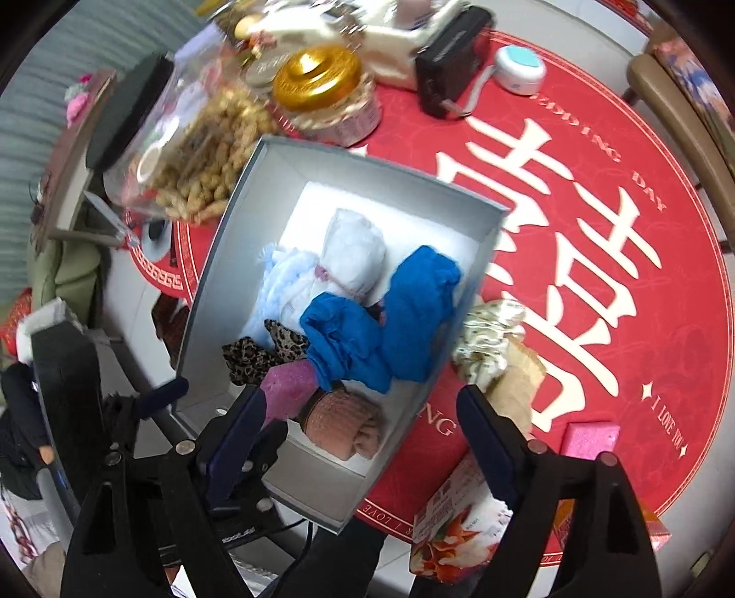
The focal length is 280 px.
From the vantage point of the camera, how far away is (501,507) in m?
0.157

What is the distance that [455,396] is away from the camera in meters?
0.256

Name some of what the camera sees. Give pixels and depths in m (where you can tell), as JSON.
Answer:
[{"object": "red round mat", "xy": [643, 322]}, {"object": "cluttered tabletop", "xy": [402, 494], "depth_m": 0.271}, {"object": "gold-lidded jar", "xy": [322, 88], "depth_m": 0.188}, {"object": "cream satin scrunchie", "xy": [491, 340], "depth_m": 0.200}]

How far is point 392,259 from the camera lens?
0.875 feet

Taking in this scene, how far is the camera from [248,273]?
27.0 cm

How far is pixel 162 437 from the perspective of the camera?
2.606 ft

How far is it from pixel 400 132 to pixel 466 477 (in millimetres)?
353

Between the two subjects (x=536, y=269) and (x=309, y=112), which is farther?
(x=536, y=269)

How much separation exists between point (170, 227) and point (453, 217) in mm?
520

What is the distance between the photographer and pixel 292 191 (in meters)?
0.274

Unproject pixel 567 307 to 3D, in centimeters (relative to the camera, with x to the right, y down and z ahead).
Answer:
(20.4, -0.6, 22.5)

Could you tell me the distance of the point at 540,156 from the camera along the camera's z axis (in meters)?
0.223

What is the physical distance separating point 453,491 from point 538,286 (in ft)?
0.688

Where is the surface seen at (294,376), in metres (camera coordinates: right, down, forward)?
(-0.051, 0.048, 0.213)

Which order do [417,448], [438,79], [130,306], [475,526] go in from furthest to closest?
[130,306], [417,448], [438,79], [475,526]

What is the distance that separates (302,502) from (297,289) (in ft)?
0.630

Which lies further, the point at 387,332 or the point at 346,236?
the point at 346,236

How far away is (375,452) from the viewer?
251 mm
